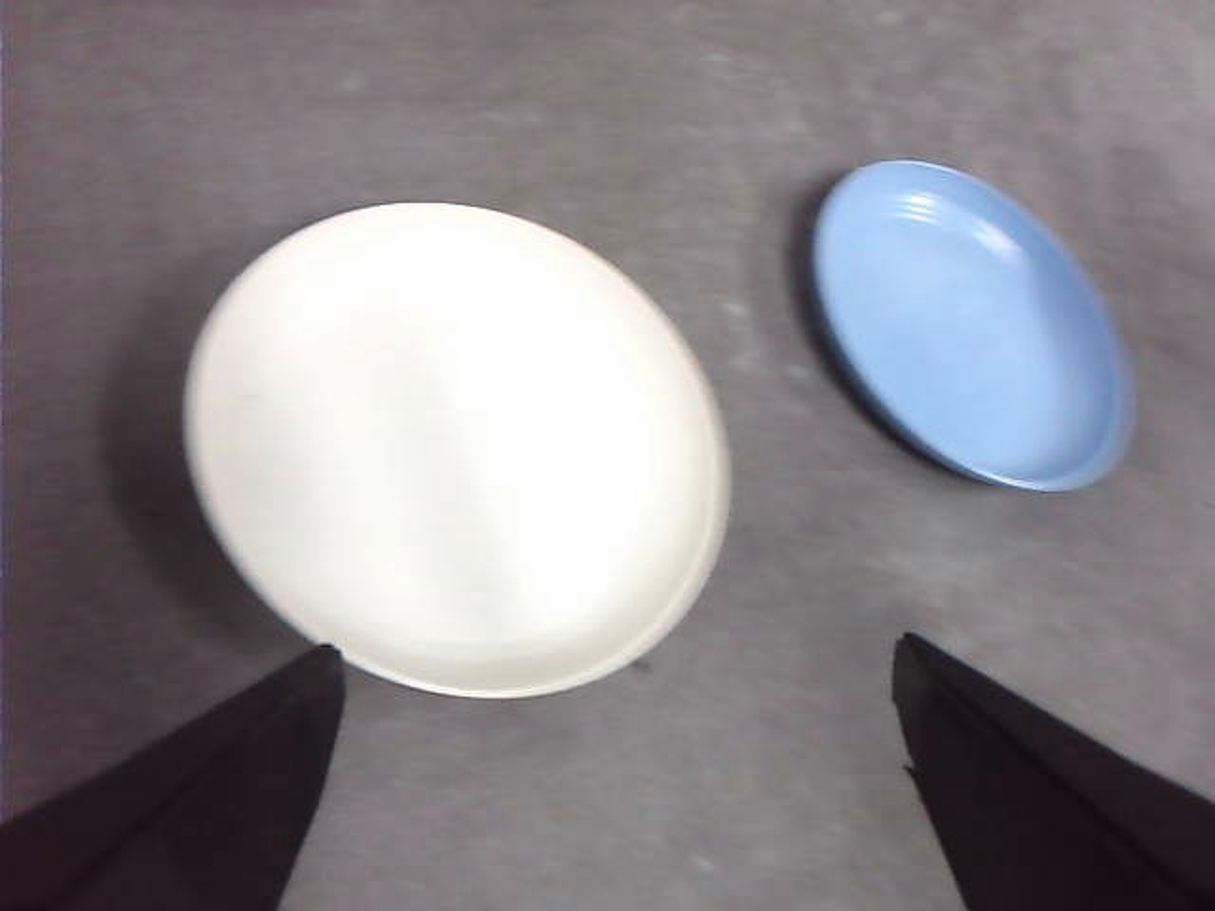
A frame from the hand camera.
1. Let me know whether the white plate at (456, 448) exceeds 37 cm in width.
No.
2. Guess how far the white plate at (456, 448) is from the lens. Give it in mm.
349 mm.
